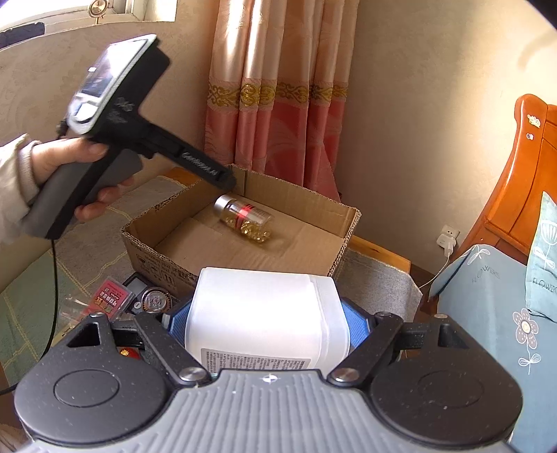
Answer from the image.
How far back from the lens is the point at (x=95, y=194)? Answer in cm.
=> The depth is 15.7 cm.
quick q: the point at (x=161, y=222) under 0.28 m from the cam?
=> nope
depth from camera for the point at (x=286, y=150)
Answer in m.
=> Depth: 0.742 m.
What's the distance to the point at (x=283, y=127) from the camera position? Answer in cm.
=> 69.9 cm.
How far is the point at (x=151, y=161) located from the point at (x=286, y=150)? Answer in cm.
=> Just about 39.3 cm.
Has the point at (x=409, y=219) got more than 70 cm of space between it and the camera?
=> yep
